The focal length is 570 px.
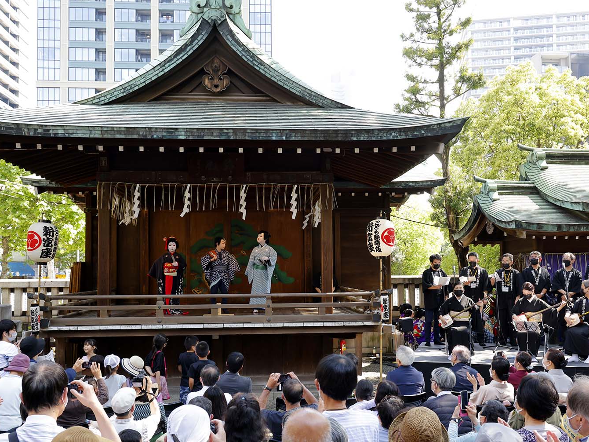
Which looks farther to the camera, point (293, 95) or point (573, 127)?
point (573, 127)

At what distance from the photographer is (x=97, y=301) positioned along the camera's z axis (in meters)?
11.6

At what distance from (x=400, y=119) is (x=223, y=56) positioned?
13.4ft

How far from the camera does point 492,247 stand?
81.0 feet

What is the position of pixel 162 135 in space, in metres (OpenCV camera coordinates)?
(-2.28, -1.47, 9.90)

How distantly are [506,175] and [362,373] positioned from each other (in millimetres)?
13982

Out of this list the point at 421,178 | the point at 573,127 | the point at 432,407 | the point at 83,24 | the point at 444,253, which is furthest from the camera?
the point at 83,24

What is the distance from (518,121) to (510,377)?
1915 cm

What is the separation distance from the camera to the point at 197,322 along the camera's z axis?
32.8 ft

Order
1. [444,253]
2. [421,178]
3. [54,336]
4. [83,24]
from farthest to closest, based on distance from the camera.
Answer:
[83,24] > [444,253] > [421,178] > [54,336]

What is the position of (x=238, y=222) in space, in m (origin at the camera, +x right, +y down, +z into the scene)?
(-1.25, 0.04, 12.69)

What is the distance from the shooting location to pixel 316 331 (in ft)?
33.0

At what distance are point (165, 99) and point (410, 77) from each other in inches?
529

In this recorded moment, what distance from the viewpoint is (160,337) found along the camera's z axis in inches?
317

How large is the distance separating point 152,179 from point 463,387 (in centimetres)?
744

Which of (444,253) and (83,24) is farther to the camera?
(83,24)

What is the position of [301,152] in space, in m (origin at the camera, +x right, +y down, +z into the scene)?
(0.14, -1.38, 11.49)

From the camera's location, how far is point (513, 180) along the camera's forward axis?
19675mm

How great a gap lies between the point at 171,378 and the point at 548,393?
8822 mm

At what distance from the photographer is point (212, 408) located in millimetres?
4079

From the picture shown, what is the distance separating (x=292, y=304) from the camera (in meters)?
9.55

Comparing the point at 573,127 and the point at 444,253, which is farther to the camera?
the point at 444,253

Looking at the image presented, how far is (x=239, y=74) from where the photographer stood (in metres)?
12.3
